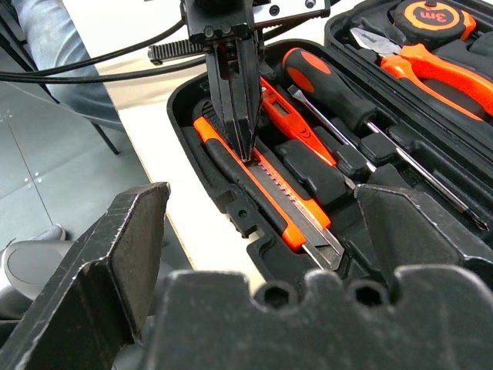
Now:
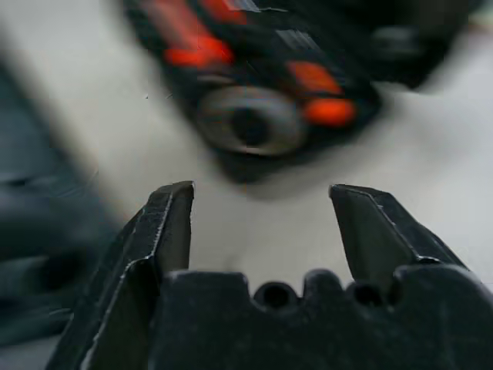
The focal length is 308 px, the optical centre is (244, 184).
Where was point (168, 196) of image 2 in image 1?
on the gripper
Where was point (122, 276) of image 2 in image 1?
on the gripper
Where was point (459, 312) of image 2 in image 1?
on the gripper
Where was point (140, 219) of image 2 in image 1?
on the gripper
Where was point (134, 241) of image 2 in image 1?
on the gripper
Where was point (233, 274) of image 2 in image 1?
on the gripper
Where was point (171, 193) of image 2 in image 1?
on the gripper
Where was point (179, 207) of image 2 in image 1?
on the gripper
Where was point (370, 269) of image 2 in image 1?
on the gripper
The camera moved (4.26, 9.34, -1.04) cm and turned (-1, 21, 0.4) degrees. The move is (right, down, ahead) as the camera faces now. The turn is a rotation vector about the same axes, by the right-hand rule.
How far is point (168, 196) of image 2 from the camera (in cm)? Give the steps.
In image 1: it moves with the camera, so can't triangulate
Depth by eye ≈ 8.1 cm
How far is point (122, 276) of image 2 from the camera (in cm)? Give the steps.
In image 1: it moves with the camera, so can't triangulate
Depth by eye ≈ 5.8 cm
